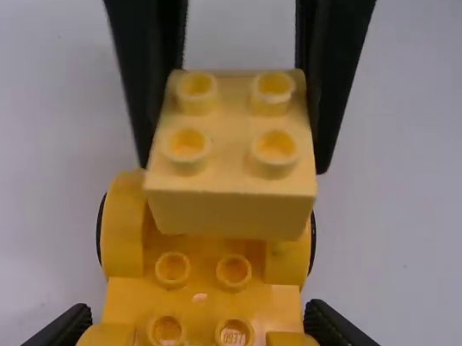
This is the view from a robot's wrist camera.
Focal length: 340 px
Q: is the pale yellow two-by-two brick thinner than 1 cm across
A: no
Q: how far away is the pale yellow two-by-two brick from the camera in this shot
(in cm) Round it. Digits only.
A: 6
